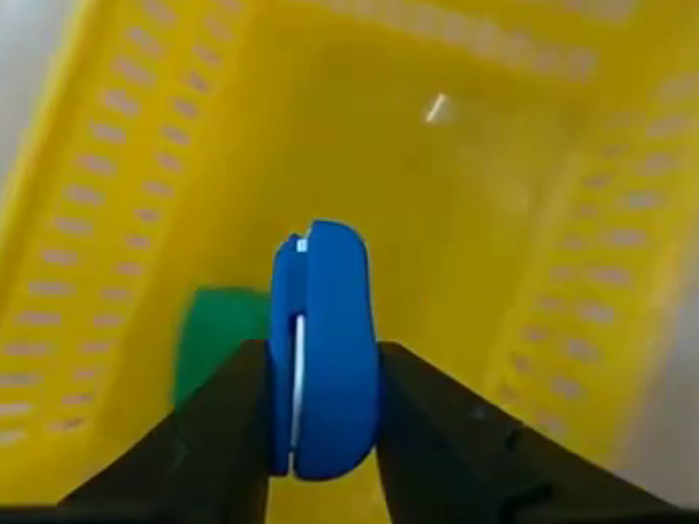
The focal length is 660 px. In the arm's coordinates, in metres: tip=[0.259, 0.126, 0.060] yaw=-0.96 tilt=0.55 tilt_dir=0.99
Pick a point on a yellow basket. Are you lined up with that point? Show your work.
Yellow basket: at (443, 66)
Spot straight below the gripper: (322, 371)
Gap right in the image ≈ 0.025 m
Gap up in the image ≈ 0.075 m
Image right, in the arm's axes = (cos(yaw), sin(yaw)) = (cos(-0.96), sin(-0.96)) = (0.574, -0.819)
Image up, in the arm's axes = (-sin(yaw), cos(yaw)) = (0.819, 0.574)
Move = gap right * image right + gap up * image up = 0.025 * (0.574, -0.819) + 0.075 * (0.819, 0.574) = (0.076, 0.023) m
New position = tip + move = (0.259, 0.126) + (0.076, 0.023) = (0.335, 0.149) m
Distance to move = sqrt(0.076^2 + 0.023^2) = 0.079 m
Lined up (within 0.02 m)? 0.079 >= 0.02, so no
